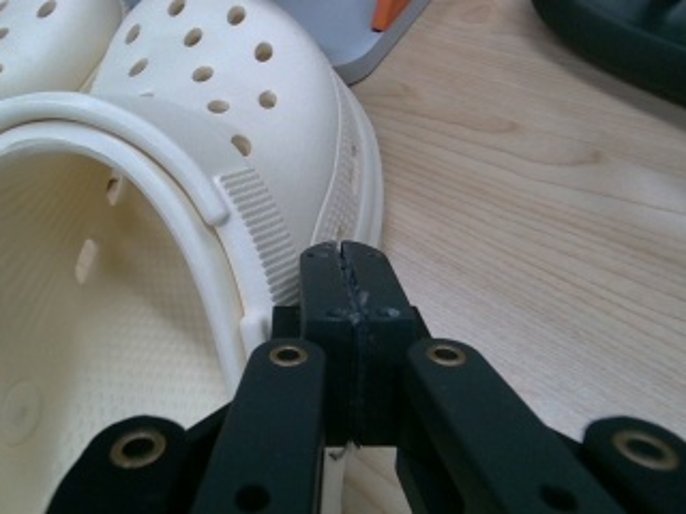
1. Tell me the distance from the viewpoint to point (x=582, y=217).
177 mm
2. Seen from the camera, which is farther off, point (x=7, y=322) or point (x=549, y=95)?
Point (x=549, y=95)
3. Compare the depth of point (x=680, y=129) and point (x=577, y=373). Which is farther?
Point (x=680, y=129)
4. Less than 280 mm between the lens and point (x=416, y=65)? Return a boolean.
True
